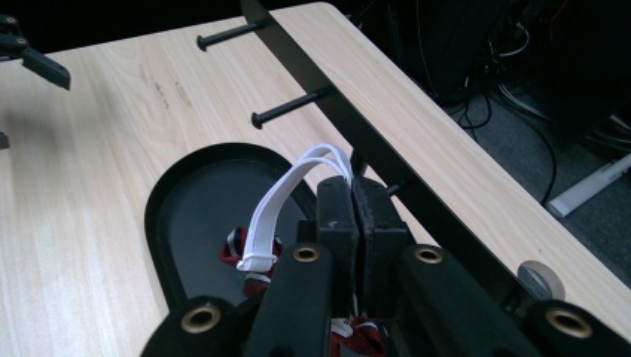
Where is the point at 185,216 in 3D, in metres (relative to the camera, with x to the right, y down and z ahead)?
(-0.130, 0.038, 0.323)

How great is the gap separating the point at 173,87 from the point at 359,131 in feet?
1.152

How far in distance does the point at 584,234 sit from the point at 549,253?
113.0cm

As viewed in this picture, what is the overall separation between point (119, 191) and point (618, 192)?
1.752 meters

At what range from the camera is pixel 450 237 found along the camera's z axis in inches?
5.55

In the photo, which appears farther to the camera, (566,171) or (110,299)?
(566,171)

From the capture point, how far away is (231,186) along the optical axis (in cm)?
34.7

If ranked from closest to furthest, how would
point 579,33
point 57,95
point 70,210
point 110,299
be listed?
point 110,299 → point 70,210 → point 57,95 → point 579,33

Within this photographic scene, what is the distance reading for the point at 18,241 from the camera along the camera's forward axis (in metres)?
0.292

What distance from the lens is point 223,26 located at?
515mm

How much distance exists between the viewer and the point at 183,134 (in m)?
0.383

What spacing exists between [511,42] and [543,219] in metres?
1.308

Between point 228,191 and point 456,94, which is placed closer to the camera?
point 228,191

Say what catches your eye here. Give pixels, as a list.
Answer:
- white elastic band (267, 211)

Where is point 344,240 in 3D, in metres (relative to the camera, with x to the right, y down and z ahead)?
(0.007, 0.014, 0.075)

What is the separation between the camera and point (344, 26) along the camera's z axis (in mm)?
554

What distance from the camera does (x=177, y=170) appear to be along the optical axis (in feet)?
1.078

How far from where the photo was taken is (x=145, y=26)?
1.759 feet
